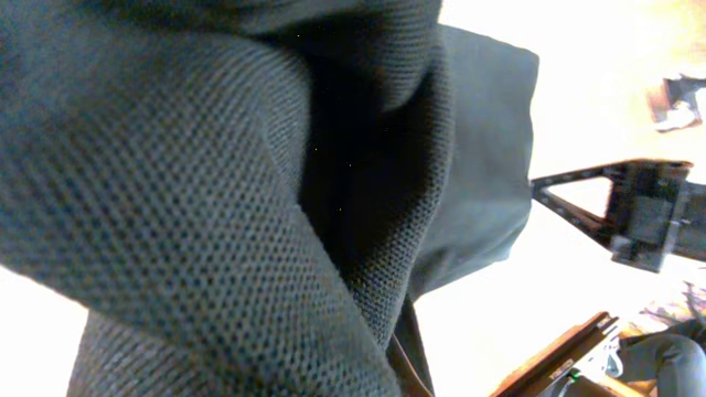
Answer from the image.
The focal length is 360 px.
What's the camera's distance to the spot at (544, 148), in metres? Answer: The camera is separated from the spot at (544, 148) by 0.339 metres.
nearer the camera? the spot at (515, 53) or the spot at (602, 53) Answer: The nearer to the camera, of the spot at (515, 53) and the spot at (602, 53), is the spot at (515, 53).
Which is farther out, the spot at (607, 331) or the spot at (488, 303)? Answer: From the camera's viewpoint, the farther of the spot at (607, 331) and the spot at (488, 303) is the spot at (607, 331).
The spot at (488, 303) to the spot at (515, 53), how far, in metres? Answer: The Euclidean distance from the spot at (488, 303) to the spot at (515, 53) measures 0.231 metres.
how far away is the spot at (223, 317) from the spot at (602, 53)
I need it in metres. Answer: As the crow flies, the spot at (602, 53) to the spot at (223, 317) is 0.433 metres.
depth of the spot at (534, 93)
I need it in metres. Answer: The depth of the spot at (534, 93) is 0.313 metres.
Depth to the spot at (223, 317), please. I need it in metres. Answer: The distance between the lens and the spot at (223, 317) is 0.051 metres.
